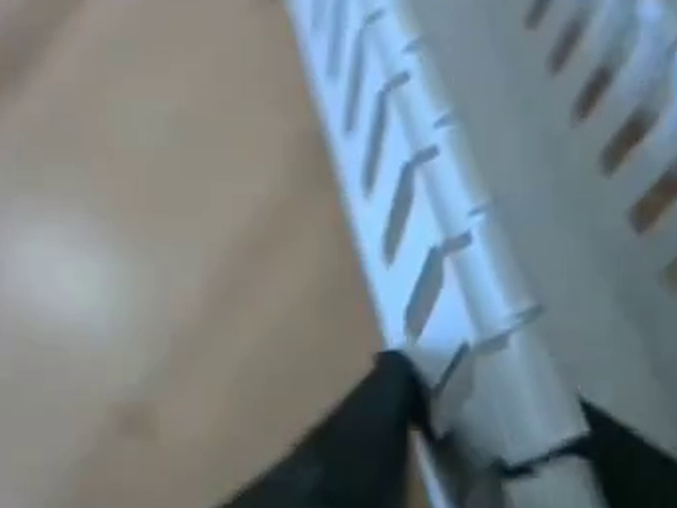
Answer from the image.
I want to know how far the point at (170,78) is from the camera. I need it in cm. Round it. -> Around 19 centimetres.
Can you tell me whether the point at (135,115) or the point at (630,30) is closer to the camera? -> The point at (630,30) is closer to the camera.
Could you check which is nearer to the camera, the point at (484,236) or the point at (656,119)? -> Pretty sure it's the point at (484,236).
